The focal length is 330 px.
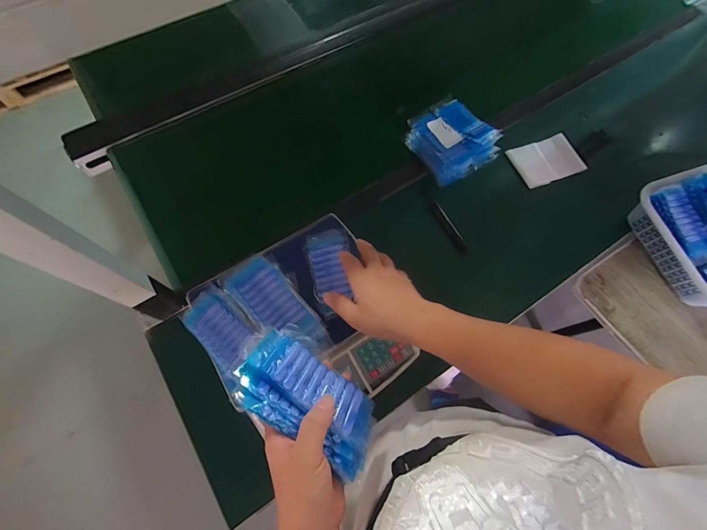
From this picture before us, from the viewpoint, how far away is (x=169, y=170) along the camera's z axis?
86.3 cm

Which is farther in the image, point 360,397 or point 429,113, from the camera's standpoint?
point 429,113

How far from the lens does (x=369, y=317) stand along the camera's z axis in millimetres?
361

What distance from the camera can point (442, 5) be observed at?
3.488 feet

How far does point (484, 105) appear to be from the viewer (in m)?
1.189

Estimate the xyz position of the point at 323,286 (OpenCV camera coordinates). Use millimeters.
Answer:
(-46, 33, 507)

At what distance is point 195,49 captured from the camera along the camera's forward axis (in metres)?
0.867

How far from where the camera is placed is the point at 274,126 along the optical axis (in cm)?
92.7

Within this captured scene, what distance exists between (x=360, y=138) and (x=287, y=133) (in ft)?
0.688

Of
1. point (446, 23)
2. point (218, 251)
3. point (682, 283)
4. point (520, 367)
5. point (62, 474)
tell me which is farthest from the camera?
point (62, 474)

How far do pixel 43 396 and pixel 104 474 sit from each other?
38.7 cm

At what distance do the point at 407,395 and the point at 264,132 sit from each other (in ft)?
2.523

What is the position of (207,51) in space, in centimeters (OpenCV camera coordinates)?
(-38.3, -56.1, 87.5)

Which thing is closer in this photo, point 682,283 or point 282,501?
point 282,501

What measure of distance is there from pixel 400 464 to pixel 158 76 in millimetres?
1018

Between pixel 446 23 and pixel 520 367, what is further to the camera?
pixel 446 23

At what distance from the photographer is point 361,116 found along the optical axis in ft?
2.894

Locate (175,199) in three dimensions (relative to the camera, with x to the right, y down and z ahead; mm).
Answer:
(-460, -171, 862)

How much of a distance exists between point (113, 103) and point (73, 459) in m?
1.294

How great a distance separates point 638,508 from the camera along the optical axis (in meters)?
0.174

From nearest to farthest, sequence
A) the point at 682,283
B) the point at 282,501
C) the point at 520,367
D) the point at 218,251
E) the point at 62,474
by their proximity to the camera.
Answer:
the point at 282,501 → the point at 520,367 → the point at 682,283 → the point at 218,251 → the point at 62,474

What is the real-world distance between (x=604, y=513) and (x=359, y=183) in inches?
32.61

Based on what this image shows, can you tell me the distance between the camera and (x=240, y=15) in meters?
0.935
